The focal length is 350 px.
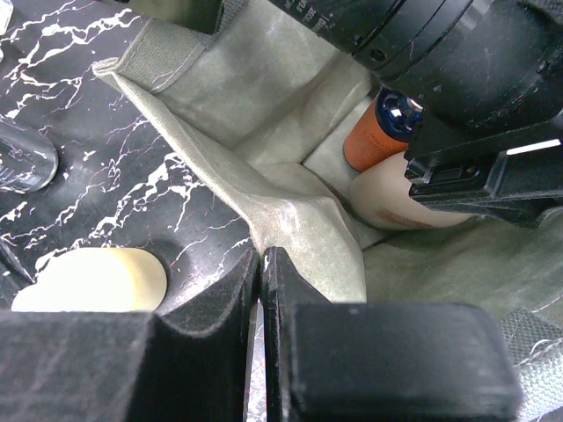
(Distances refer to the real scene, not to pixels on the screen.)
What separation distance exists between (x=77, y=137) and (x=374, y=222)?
0.350 meters

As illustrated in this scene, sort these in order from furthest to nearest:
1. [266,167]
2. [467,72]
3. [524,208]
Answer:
1. [266,167]
2. [524,208]
3. [467,72]

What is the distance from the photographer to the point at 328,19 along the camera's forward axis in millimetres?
119

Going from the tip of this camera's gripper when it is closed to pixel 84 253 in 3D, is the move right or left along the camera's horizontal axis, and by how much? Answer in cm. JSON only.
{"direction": "left", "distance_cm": 15.0}

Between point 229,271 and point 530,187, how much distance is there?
118 millimetres

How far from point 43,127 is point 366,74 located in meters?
0.371

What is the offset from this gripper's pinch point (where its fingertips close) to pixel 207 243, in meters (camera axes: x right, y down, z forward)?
(-0.077, 0.017, 0.242)

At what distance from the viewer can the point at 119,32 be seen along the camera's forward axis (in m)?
0.412

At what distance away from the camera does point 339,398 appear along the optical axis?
0.095 ft

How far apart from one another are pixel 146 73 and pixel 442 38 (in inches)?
4.62

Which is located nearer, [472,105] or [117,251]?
[472,105]

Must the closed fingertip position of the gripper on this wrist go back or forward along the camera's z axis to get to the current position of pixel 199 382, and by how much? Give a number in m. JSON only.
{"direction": "back", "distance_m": 0.095}

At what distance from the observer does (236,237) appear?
0.393 meters

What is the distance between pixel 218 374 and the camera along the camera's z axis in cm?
6.7

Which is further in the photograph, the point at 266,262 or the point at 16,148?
the point at 16,148

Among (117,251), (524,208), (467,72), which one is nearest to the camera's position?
(467,72)

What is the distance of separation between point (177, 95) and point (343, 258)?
13.7 cm

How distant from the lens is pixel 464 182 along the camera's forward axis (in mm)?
153

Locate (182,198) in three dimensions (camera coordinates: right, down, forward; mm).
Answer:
(-114, -18, 395)

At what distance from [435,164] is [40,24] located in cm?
48.0

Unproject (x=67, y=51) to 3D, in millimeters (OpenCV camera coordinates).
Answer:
(-255, -194, 407)

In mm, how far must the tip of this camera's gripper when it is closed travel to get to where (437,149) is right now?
93

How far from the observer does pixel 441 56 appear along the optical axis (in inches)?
4.66

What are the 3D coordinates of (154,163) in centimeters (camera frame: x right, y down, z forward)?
(-14.7, -5.9, 39.8)

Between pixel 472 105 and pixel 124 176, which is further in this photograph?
pixel 124 176

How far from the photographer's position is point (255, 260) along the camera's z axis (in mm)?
128

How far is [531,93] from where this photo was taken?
0.123 meters
